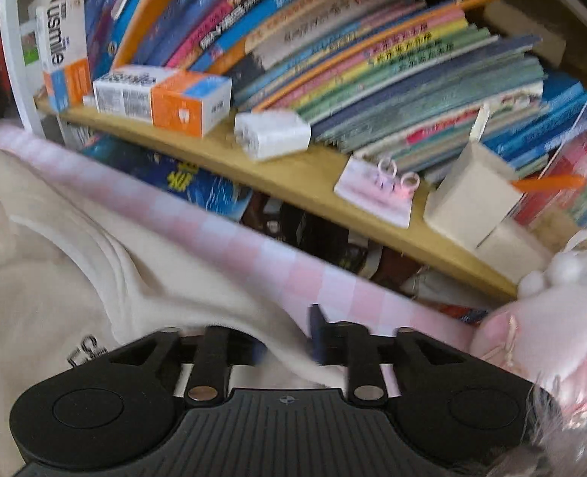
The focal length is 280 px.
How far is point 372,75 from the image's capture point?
18.8 cm

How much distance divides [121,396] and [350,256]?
0.990 feet

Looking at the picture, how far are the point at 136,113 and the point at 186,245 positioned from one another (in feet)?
0.455

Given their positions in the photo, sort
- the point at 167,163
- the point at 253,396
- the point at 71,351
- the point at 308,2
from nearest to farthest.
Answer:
the point at 253,396 → the point at 71,351 → the point at 308,2 → the point at 167,163

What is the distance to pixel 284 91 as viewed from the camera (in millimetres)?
220

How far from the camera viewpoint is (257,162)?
0.216 meters

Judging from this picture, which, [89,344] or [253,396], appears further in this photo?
[89,344]

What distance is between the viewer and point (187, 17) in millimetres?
184

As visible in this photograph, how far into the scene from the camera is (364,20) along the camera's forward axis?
0.527ft

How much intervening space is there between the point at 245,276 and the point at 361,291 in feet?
0.284

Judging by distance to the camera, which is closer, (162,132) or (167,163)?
(162,132)

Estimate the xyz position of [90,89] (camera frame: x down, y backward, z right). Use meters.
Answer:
(-0.184, -0.242, -0.244)

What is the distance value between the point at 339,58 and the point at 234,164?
119 mm

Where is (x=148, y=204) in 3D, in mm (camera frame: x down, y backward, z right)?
(-30, -215, -121)

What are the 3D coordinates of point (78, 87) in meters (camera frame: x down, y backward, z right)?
(-0.180, -0.224, -0.251)

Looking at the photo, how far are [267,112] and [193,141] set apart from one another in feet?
0.220

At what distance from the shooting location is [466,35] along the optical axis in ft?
0.444

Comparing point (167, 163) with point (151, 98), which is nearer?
point (151, 98)

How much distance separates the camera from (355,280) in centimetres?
21.2

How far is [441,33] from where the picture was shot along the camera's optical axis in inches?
5.64

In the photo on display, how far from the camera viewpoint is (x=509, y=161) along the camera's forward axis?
7.04 inches

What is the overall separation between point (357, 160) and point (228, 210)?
0.481ft

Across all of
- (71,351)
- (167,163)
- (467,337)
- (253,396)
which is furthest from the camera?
(167,163)
